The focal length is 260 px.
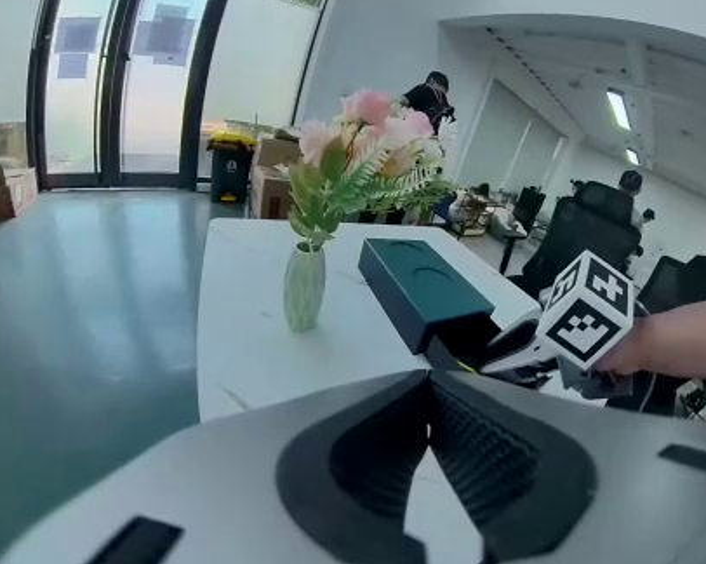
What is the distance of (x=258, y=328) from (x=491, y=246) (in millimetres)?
4116

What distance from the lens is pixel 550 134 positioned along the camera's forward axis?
3.60 m

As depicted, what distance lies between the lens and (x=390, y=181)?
237mm

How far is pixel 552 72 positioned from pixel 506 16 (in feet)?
5.70

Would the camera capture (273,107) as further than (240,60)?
Yes

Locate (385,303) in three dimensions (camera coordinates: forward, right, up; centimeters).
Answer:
(45.8, 5.4, -3.8)

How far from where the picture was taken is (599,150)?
9.522 ft

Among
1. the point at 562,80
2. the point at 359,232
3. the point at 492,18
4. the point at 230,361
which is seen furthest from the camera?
the point at 562,80

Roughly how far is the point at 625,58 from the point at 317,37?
3.11 m

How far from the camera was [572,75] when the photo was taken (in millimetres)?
1968

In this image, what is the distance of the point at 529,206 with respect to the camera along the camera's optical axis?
407.7 cm

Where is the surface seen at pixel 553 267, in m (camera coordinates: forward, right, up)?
(1.184, 1.105, 0.053)

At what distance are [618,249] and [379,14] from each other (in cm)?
288.8

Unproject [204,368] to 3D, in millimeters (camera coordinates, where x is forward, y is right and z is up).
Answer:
(311, -179, -104)

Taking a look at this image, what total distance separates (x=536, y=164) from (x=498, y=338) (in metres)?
5.51

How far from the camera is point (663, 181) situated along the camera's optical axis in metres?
2.27

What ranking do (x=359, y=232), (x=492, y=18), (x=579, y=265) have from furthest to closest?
(x=492, y=18) > (x=359, y=232) > (x=579, y=265)

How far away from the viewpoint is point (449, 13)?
1782 millimetres

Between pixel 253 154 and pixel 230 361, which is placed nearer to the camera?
pixel 230 361

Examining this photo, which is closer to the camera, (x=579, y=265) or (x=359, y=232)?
(x=579, y=265)

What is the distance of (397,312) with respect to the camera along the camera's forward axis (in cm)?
41.8

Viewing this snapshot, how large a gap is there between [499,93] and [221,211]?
12.790 ft

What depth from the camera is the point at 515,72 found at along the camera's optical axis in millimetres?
2600
